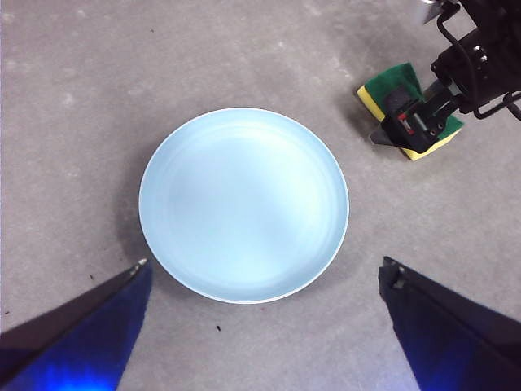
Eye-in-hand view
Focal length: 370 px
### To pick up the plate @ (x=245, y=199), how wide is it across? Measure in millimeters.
I'd put it at 201 millimeters.

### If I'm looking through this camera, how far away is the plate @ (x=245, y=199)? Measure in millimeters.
It's 376 millimeters away.

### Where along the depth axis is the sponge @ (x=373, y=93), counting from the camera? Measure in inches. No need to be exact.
Somewhere near 16 inches.

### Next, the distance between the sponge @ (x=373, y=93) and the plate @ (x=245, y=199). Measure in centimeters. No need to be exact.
Around 19 centimeters.

